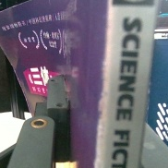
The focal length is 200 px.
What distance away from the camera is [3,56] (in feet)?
5.209

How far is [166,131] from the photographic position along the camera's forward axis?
0.462 metres

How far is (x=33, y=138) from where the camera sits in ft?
0.213

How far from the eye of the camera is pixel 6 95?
1661 millimetres

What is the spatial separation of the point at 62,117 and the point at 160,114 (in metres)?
0.414

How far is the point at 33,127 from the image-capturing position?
2.77 inches

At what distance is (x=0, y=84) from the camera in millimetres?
1609

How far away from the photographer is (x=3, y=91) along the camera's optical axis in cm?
164.1

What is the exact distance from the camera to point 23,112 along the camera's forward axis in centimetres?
171.2

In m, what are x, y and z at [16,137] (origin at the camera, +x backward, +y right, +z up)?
(-0.570, -0.200, -0.157)

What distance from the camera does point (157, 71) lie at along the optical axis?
43.6 cm

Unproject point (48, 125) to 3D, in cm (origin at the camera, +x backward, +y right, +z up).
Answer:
(-7.3, -1.3, -1.5)

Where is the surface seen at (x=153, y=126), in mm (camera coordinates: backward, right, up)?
(-467, 150, -92)
